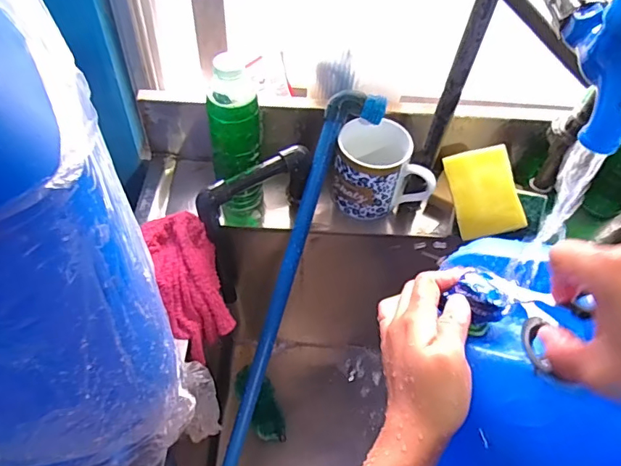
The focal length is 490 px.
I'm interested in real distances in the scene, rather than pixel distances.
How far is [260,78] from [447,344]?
1.703ft

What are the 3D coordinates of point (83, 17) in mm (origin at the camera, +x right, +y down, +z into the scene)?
(-258, -246, 546)

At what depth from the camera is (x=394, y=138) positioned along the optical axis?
614 mm

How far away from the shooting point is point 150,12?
2.143ft

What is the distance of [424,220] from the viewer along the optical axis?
0.679m

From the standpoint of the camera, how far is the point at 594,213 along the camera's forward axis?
2.193ft

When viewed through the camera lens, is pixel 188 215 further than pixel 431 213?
No

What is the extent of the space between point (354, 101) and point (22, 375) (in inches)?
18.08

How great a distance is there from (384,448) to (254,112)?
14.25 inches

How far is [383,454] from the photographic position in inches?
12.52

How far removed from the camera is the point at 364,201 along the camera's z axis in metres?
0.612

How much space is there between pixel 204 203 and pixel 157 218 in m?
0.108

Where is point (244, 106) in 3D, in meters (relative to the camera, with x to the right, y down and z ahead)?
(-0.071, -0.137, 0.526)

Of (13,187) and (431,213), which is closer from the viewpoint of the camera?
(13,187)

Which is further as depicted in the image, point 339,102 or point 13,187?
point 339,102

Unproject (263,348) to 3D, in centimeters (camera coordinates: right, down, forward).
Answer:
(-6.2, 15.2, 64.0)

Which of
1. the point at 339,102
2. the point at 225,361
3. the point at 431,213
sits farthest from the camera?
the point at 225,361

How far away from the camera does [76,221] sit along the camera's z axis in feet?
0.700

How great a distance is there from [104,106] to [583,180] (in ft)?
1.932

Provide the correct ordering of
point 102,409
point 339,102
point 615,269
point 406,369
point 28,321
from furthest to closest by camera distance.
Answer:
point 339,102 → point 406,369 → point 102,409 → point 615,269 → point 28,321

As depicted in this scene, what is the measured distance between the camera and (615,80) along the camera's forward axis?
257mm

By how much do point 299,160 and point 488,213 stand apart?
0.750ft

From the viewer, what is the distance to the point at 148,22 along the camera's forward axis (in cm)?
64.5
